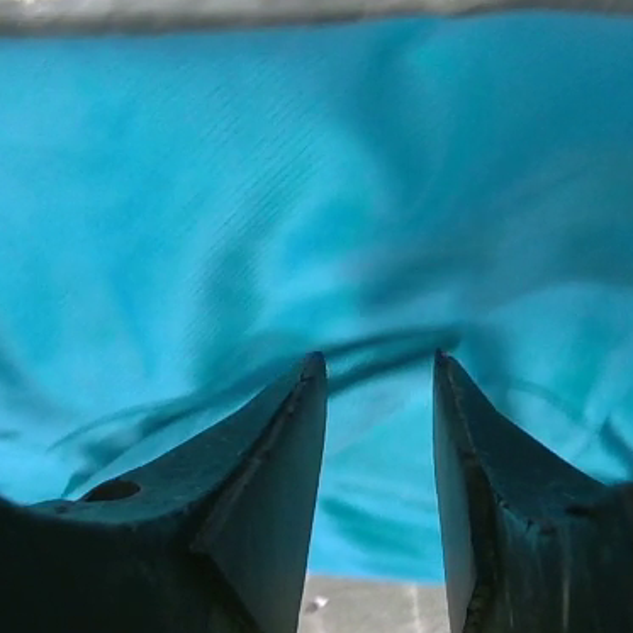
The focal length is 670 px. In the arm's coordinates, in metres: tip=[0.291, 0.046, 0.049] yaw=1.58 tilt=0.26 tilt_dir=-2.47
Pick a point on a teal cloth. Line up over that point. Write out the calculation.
Teal cloth: at (102, 231)
Going straight down, the gripper lands at: (396, 300)
Gap right in the image ≈ -0.079 m
Gap up in the image ≈ 0.011 m
Image right, in the arm's axes = (cos(yaw), sin(yaw)) = (cos(1.58), sin(1.58)) = (-0.009, 1.000)
Image up, in the arm's axes = (-sin(yaw), cos(yaw)) = (-1.000, -0.009)
Move = gap right * image right + gap up * image up = -0.079 * (-0.009, 1.000) + 0.011 * (-1.000, -0.009) = (-0.010, -0.079) m
New position = tip + move = (0.291, 0.046) + (-0.010, -0.079) = (0.281, -0.033) m
Distance to move = sqrt((-0.010)^2 + (-0.079)^2) = 0.080 m
Lined up before moving (within 0.02 m)? 0.080 >= 0.02, so no
